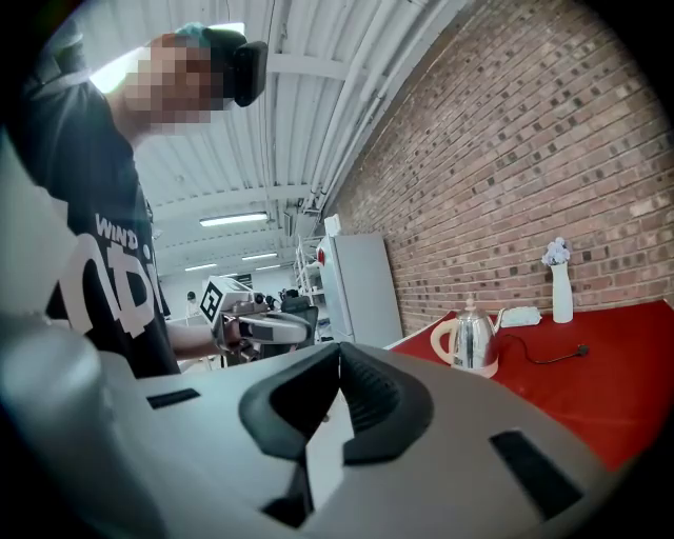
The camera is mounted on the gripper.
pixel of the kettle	468,340
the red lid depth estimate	not in this picture
